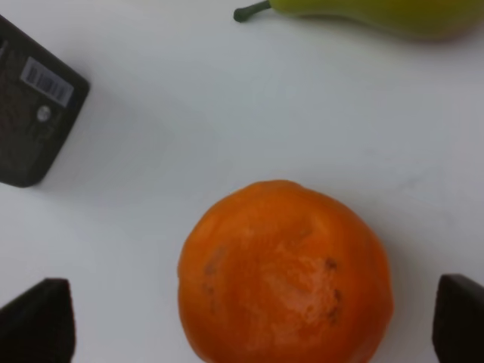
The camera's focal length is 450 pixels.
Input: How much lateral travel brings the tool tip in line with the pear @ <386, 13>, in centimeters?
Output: right 4.6 centimeters
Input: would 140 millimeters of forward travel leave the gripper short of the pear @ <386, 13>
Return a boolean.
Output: false
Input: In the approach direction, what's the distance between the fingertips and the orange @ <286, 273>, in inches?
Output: 0.7 inches
